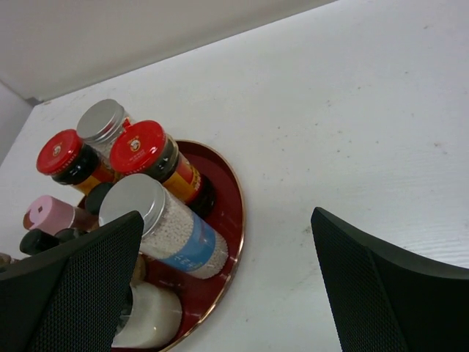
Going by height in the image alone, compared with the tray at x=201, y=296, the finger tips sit higher.
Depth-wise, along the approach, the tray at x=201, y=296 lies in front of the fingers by 0.03 meters.
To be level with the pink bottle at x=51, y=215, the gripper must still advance 0.11 meters.
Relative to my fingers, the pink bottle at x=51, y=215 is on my left.
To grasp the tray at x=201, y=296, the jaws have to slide left.
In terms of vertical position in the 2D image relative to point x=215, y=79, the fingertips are further down.
